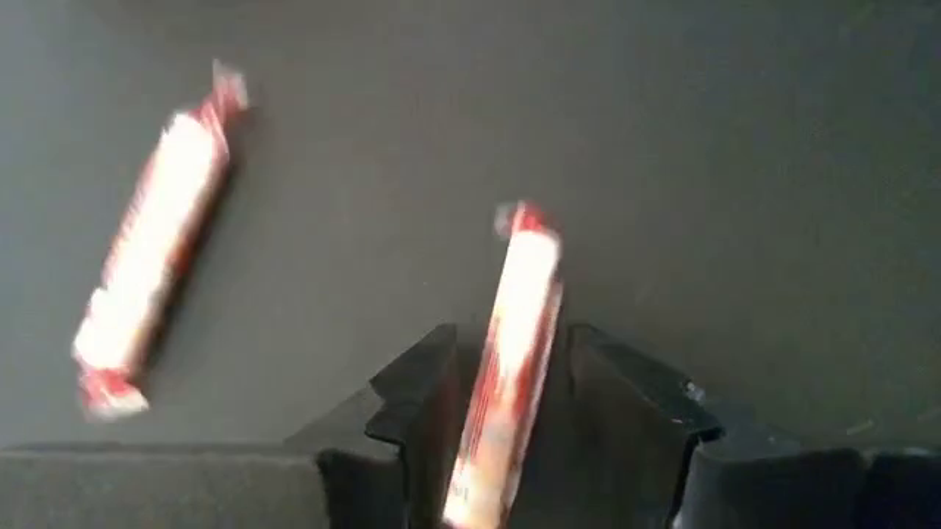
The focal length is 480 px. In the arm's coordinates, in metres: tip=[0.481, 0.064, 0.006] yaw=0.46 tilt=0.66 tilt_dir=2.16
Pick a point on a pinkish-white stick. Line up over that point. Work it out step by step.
Pinkish-white stick: at (503, 365)
Going straight down, the gripper lands at: (518, 352)
Error right in the picture ≈ -0.003 m
Error up in the picture ≈ -0.003 m
Picture right, in the arm's axes = (cos(yaw), sin(yaw)) = (cos(0.46), sin(0.46)) = (0.896, 0.444)
Picture up, in the arm's axes = (-sin(yaw), cos(yaw)) = (-0.444, 0.896)
Move = error right * picture right + error up * picture up = -0.003 * (0.896, 0.444) + (-0.003) * (-0.444, 0.896) = (-0.001, -0.004) m
Goal = tip + move = (0.481, 0.064) + (-0.001, -0.004) = (0.480, 0.060) m
Distance to move = sqrt((-0.001)^2 + (-0.004)^2) = 0.004 m
Lined up to begin with (within 0.02 m)? 0.004 < 0.02, so yes
